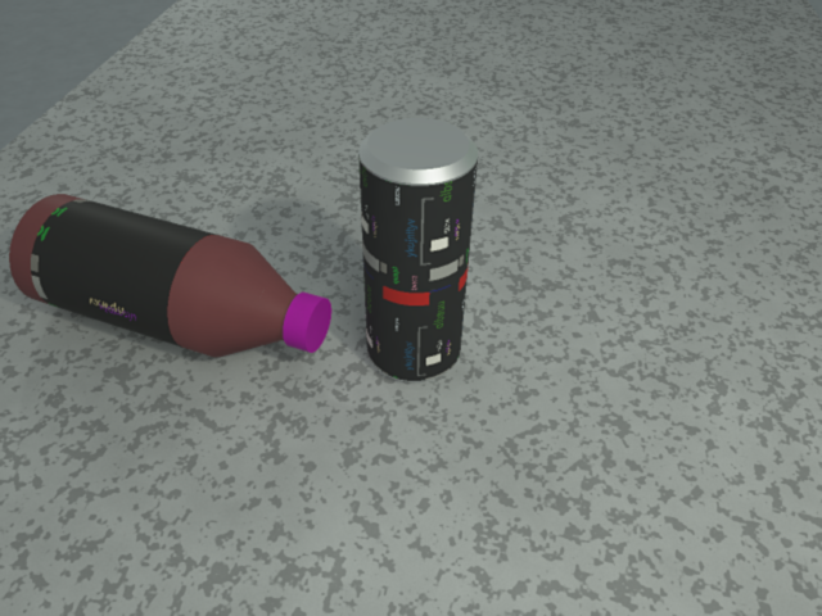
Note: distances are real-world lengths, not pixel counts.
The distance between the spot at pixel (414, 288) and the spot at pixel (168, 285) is 126 millimeters.
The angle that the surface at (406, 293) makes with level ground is 90 degrees.
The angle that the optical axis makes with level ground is 43 degrees.
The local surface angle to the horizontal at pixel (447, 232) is 90 degrees.
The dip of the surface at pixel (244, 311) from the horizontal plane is 57 degrees.
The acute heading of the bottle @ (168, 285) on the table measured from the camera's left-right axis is 21 degrees.
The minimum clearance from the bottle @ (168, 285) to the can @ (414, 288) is 18 millimeters.
